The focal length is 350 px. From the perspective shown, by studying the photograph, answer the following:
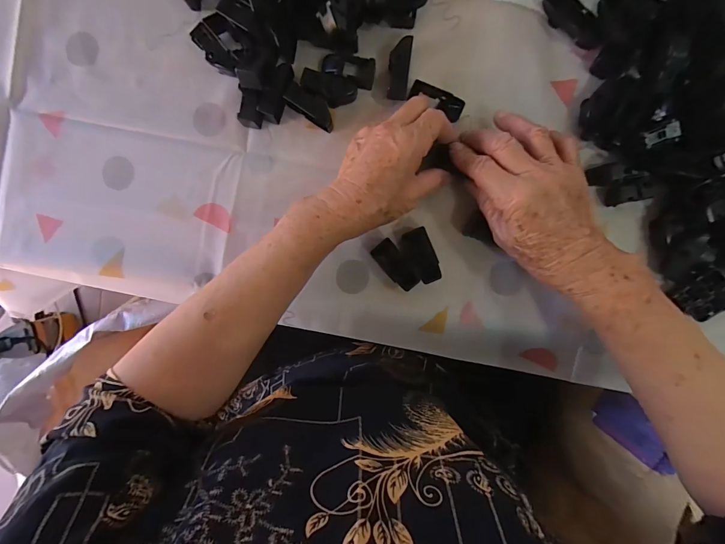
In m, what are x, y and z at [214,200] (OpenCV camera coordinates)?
(-0.144, -0.070, 0.340)

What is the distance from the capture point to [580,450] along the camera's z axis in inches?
15.65

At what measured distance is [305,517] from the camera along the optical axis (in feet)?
0.646

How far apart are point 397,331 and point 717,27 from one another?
0.372 metres

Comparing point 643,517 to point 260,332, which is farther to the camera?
point 643,517

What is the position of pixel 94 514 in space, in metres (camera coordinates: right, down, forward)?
(-0.141, 0.127, 0.185)

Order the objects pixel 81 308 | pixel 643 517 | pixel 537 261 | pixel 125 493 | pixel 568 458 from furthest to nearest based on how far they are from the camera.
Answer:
pixel 81 308 → pixel 568 458 → pixel 643 517 → pixel 537 261 → pixel 125 493

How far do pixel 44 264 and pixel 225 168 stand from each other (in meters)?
0.205

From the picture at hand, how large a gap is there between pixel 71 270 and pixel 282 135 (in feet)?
0.813

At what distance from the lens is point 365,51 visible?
0.329m

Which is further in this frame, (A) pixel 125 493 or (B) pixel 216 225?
(B) pixel 216 225

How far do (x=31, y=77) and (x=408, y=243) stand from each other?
39.5 cm

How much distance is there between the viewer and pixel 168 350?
0.815 ft

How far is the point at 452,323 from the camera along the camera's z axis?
0.339 metres

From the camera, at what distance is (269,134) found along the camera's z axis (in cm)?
33.8

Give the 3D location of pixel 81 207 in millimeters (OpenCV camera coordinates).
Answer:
(-274, -63, 341)

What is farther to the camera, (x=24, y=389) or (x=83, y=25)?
(x=24, y=389)

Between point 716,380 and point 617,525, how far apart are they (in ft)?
0.676

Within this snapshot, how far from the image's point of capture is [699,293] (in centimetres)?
31.0

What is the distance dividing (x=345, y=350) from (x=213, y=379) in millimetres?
165

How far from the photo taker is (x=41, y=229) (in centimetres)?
34.2

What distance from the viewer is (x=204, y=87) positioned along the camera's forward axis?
13.08 inches

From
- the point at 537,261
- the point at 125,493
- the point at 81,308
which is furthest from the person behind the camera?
the point at 81,308
